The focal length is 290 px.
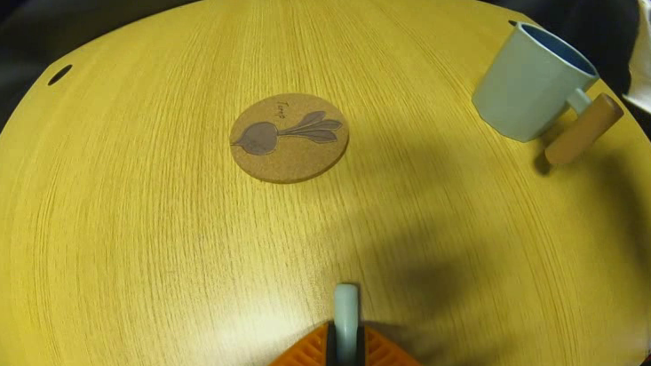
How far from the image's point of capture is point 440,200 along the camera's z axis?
0.173 meters

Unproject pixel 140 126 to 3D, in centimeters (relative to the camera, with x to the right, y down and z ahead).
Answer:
(-16.0, -6.1, 20.6)

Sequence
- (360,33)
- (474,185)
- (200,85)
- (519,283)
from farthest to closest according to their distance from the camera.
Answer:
(360,33) > (200,85) > (474,185) > (519,283)

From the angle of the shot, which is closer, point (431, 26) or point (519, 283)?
point (519, 283)

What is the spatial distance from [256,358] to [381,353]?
69mm

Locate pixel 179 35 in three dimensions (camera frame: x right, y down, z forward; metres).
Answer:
(-0.198, -0.232, 0.298)

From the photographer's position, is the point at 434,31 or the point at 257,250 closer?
the point at 257,250

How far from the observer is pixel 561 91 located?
0.141 meters

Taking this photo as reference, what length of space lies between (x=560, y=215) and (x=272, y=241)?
0.229m

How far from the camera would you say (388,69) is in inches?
9.56

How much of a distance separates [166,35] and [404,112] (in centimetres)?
35.0

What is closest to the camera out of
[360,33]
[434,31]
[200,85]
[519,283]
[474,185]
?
[519,283]

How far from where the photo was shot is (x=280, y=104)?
8.06 inches

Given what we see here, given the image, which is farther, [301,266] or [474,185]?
[474,185]

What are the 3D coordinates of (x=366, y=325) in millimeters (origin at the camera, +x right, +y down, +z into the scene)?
(21, 85, 132)

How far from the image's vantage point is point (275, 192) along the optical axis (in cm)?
17.3

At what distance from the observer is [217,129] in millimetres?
201

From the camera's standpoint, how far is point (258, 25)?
0.294 m

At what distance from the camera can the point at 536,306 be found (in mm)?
137

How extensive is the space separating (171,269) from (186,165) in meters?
0.081

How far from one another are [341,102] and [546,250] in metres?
0.205

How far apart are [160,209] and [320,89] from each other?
0.157 m

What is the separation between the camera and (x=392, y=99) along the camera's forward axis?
220 millimetres
